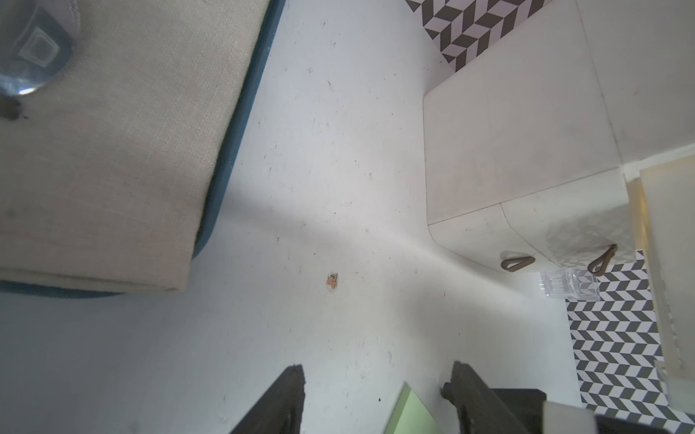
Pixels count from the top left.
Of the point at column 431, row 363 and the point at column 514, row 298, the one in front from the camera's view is the point at column 431, row 363.
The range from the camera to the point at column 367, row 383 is 7 in.
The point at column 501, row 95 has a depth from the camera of 9 in.
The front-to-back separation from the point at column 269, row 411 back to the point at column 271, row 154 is 3 in.
